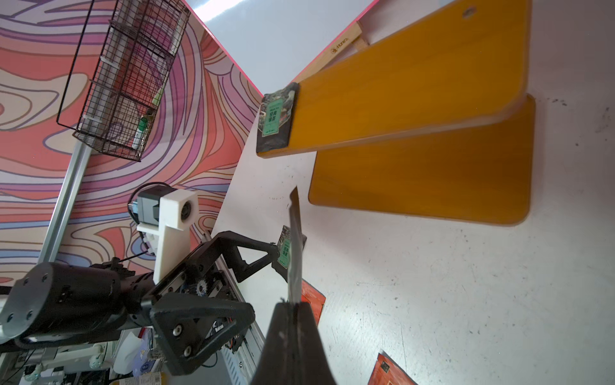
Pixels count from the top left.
Question: Which of the spot at (449, 126) or the spot at (358, 57) is the shorter distance from the camera?
a. the spot at (358, 57)
b. the spot at (449, 126)
Answer: b. the spot at (449, 126)

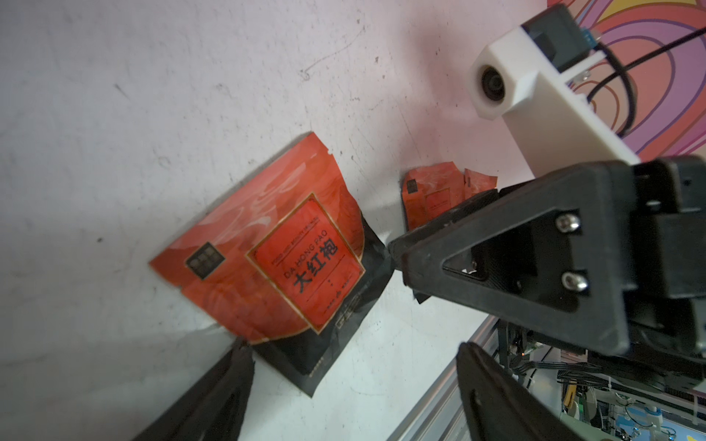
Question: Which of the spot at (159, 227) or the spot at (544, 259) is the shorter distance from the camera?
a. the spot at (159, 227)
b. the spot at (544, 259)
Answer: a. the spot at (159, 227)

